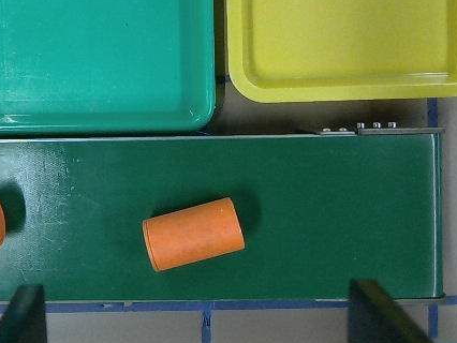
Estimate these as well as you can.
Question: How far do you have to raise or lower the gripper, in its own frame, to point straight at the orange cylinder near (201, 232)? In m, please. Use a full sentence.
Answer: The up/down offset of the orange cylinder near (201, 232) from the tool axis, in the end effector's frame, is 0.075m down.

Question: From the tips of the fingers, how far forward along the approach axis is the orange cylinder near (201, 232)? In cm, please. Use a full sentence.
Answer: The along-axis distance from the fingertips to the orange cylinder near (201, 232) works out to 26.5cm.

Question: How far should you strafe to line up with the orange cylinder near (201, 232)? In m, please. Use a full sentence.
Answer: Taken left-right from the claw, the orange cylinder near (201, 232) is located 0.026m to the right.

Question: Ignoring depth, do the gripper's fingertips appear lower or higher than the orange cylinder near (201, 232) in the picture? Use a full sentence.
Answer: In the picture, the gripper's fingertips appear lower than the orange cylinder near (201, 232).

